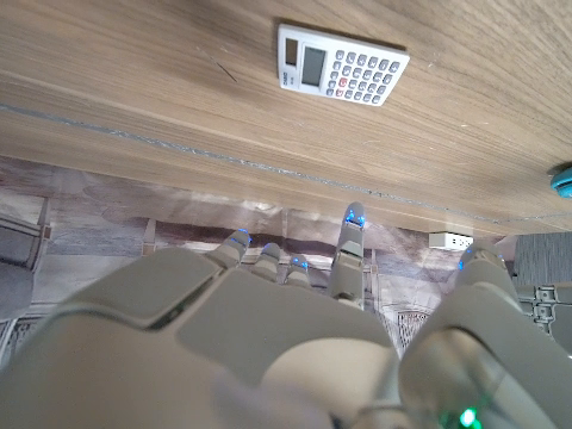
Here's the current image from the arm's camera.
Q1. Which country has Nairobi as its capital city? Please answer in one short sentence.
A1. Nairobi is the capital city of Kenya.

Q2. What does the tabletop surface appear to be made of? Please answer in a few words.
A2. Wood or wood-effect laminate

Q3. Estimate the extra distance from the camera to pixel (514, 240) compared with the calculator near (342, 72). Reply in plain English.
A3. 26.6 inches more distance.

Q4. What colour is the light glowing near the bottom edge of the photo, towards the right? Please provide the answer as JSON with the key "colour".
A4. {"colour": "green"}

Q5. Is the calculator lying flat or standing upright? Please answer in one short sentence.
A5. The calculator is lying flat.

